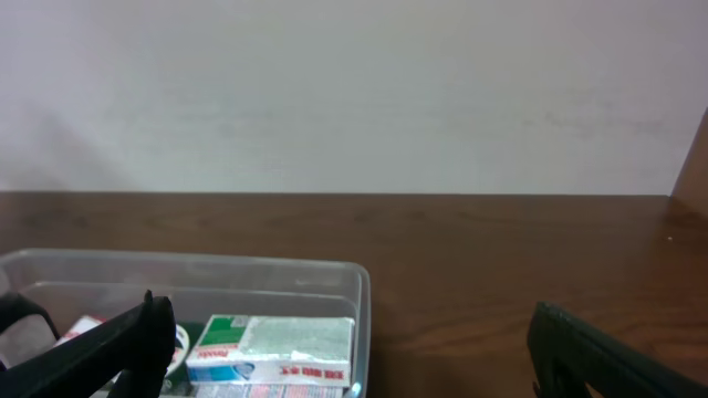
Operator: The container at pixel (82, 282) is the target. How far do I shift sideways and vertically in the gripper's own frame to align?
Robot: You'd move 24.2 centimeters to the left and 13.1 centimeters down.
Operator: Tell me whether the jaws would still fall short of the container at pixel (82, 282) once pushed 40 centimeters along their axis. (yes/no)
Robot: no
